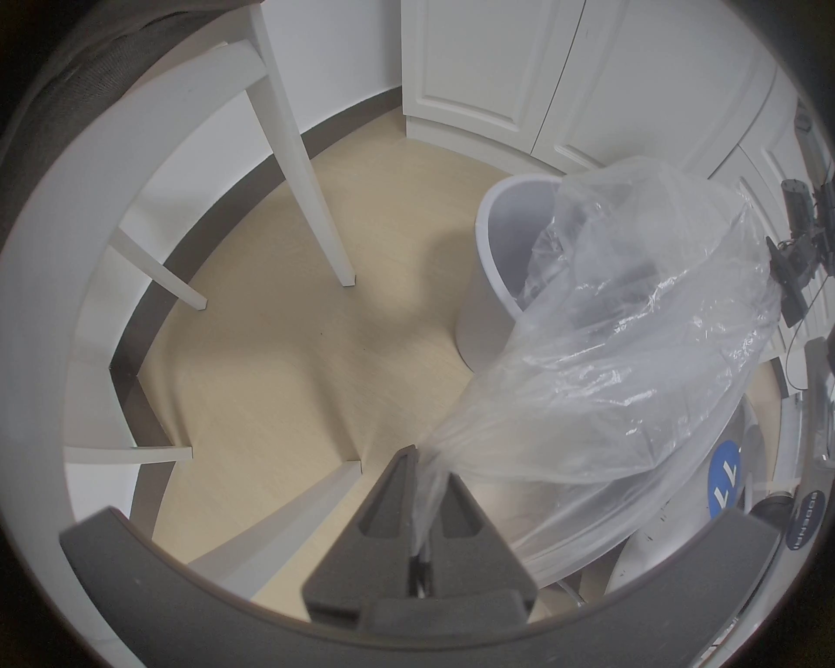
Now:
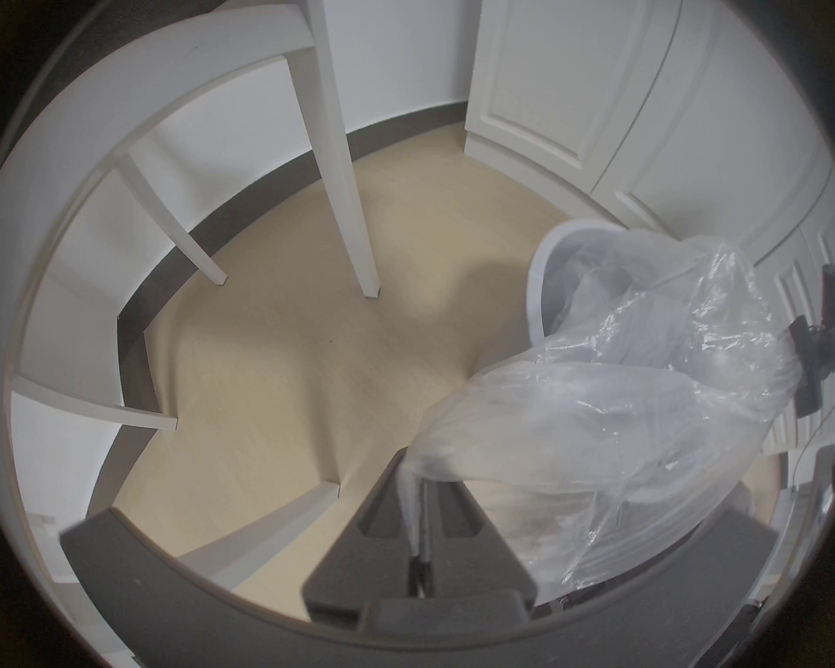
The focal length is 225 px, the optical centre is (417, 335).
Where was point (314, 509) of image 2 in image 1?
[343, 481]
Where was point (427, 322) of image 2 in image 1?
[404, 296]
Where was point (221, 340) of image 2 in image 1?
[217, 360]
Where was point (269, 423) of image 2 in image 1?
[281, 423]
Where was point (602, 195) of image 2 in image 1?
[543, 152]
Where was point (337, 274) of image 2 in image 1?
[312, 272]
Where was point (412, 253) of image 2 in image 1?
[377, 238]
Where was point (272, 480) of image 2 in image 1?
[297, 475]
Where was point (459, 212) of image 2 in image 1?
[413, 192]
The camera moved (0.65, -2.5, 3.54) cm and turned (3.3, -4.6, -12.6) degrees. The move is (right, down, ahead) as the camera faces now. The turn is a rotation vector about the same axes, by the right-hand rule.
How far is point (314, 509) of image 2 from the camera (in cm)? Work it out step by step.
In image 1: (343, 481)
Lens distortion: too large to triangulate
Depth by eye ≈ 19.9 cm
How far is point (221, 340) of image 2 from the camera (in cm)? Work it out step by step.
In image 1: (217, 360)
Lens distortion: too large to triangulate
Depth by eye ≈ 36.0 cm
